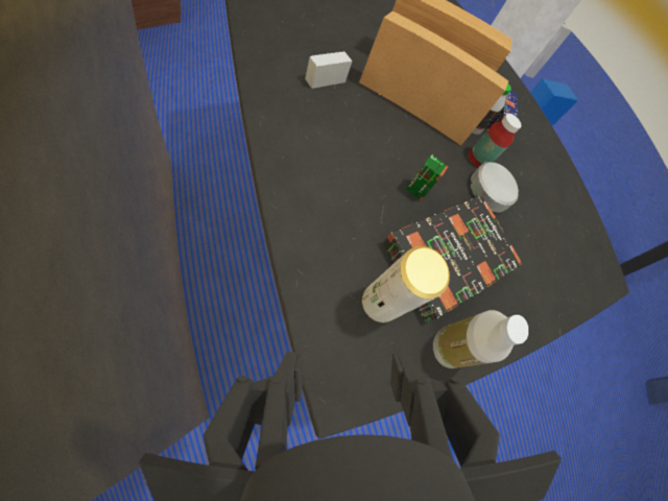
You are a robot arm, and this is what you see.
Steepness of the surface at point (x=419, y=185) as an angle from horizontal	90°
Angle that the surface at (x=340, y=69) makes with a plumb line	0°
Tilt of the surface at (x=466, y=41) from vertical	0°
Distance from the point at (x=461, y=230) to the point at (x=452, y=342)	16.7 centimeters
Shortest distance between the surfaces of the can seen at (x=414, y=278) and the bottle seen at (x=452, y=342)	6.1 centimeters
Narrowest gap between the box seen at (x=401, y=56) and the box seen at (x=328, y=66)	2.8 centimeters
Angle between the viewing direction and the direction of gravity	25°
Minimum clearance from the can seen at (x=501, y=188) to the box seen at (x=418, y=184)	8.7 centimeters
